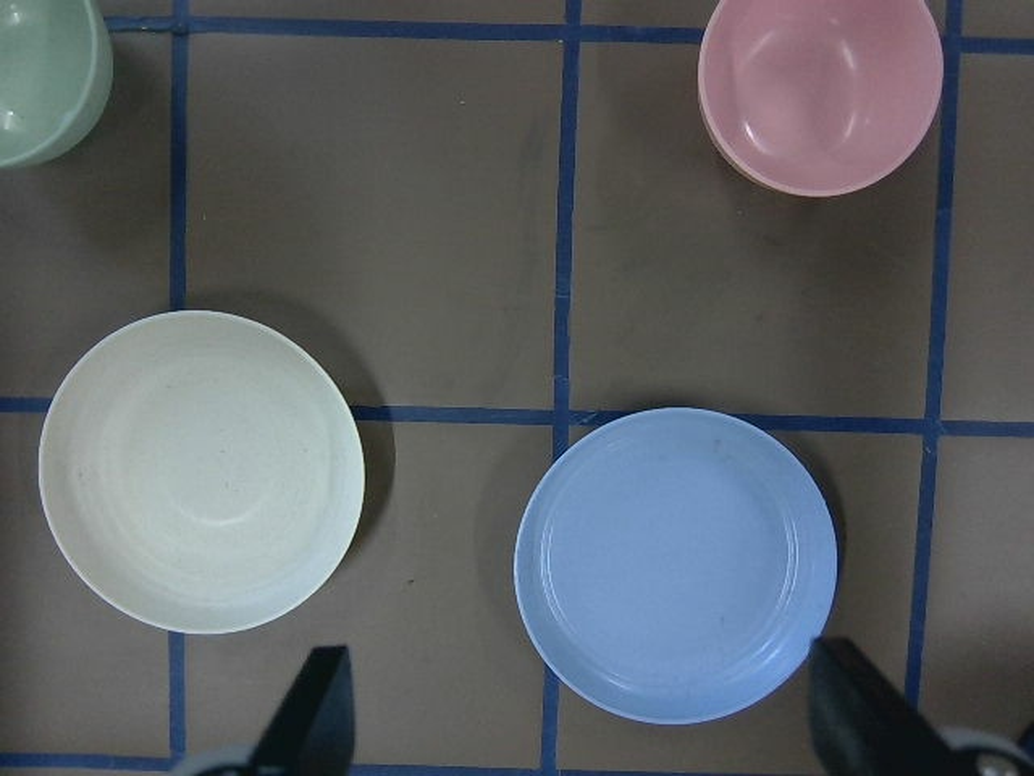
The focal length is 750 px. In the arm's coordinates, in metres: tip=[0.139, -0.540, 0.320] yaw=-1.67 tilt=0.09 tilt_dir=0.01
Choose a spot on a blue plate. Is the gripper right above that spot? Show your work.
Blue plate: pixel (677, 563)
Spot straight below the gripper: (547, 477)
Offset right in the picture: about 0.084 m
Offset up in the picture: about -0.061 m
Picture right, in the arm's axes = (cos(yaw), sin(yaw)) = (cos(-1.67), sin(-1.67)) = (-0.099, -0.995)
Picture up, in the arm's axes = (-sin(yaw), cos(yaw)) = (0.995, -0.099)
Move = offset right * picture right + offset up * picture up = 0.084 * (-0.099, -0.995) + (-0.061) * (0.995, -0.099) = (-0.069, -0.078) m
New position = tip + move = (0.139, -0.540) + (-0.069, -0.078) = (0.070, -0.618) m
Length of the move = sqrt((-0.069)^2 + (-0.078)^2) = 0.104 m
Lined up (within 0.02 m)? 0.104 >= 0.02, so no
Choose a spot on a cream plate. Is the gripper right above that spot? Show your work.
Cream plate: pixel (202, 469)
Spot straight below the gripper: (547, 477)
Offset right in the picture: about -0.222 m
Offset up in the picture: about 0.007 m
Picture right, in the arm's axes = (cos(yaw), sin(yaw)) = (cos(-1.67), sin(-1.67)) = (-0.099, -0.995)
Picture up, in the arm's axes = (-sin(yaw), cos(yaw)) = (0.995, -0.099)
Move = offset right * picture right + offset up * picture up = -0.222 * (-0.099, -0.995) + 0.007 * (0.995, -0.099) = (0.029, 0.220) m
New position = tip + move = (0.139, -0.540) + (0.029, 0.220) = (0.168, -0.320) m
Length of the move = sqrt(0.029^2 + 0.220^2) = 0.222 m
Lined up (within 0.02 m)? 0.222 >= 0.02, so no
